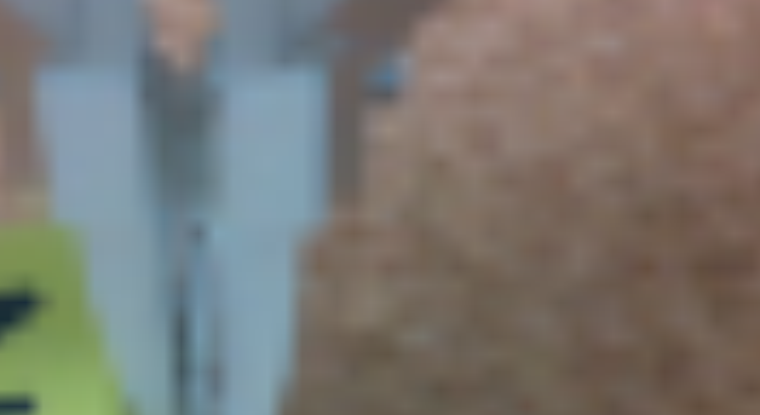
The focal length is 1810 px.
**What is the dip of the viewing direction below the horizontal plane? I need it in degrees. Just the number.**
52

